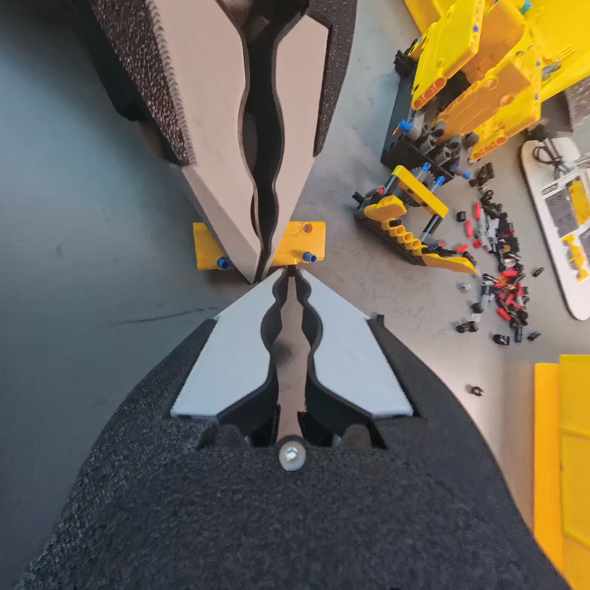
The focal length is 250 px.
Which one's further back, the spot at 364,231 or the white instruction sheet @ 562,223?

The white instruction sheet @ 562,223, I'd say.

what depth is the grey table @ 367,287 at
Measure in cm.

Roughly 18.1 cm.

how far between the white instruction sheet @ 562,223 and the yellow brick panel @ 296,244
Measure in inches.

Best guess: 14.1 in.

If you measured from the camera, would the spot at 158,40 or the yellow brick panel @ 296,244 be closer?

the spot at 158,40

